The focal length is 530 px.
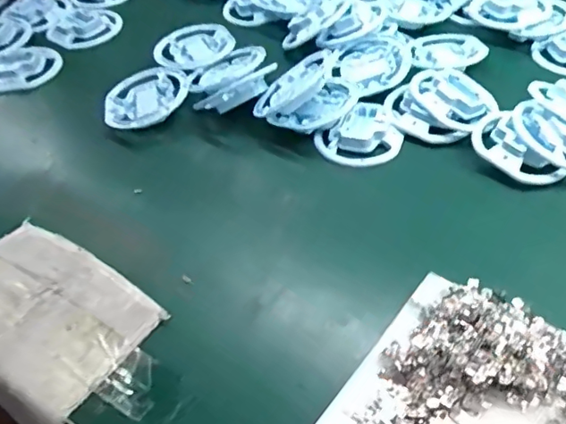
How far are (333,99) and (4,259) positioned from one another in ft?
1.24

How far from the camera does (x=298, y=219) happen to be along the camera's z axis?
52.9cm

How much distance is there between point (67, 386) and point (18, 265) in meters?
0.16

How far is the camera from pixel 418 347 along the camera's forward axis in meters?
0.38

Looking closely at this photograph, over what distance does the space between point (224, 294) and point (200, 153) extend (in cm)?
21.0

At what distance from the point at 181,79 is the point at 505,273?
18.12 inches

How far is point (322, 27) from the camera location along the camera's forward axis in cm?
71.6

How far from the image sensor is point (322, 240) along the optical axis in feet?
1.65

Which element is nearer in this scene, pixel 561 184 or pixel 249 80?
pixel 561 184

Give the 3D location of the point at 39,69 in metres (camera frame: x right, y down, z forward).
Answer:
(-0.340, -0.201, 0.838)

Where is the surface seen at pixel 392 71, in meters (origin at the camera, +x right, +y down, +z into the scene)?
(0.134, -0.169, 0.645)

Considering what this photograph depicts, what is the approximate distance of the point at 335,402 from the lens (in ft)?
1.25

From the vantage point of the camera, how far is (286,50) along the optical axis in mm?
740

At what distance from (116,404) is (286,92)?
1.266 feet

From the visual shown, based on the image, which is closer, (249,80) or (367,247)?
(367,247)

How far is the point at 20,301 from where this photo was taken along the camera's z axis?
51.6cm

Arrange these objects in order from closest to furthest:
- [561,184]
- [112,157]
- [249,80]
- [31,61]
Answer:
[561,184], [249,80], [112,157], [31,61]

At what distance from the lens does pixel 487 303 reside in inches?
15.41

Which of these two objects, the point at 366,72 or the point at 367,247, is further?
the point at 366,72

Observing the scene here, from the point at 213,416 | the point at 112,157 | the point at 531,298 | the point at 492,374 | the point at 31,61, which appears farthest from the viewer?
the point at 31,61

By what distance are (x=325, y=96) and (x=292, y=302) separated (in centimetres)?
28.2

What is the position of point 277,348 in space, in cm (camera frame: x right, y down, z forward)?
(-0.3, 11.0, 42.4)

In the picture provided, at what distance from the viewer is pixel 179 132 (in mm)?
659
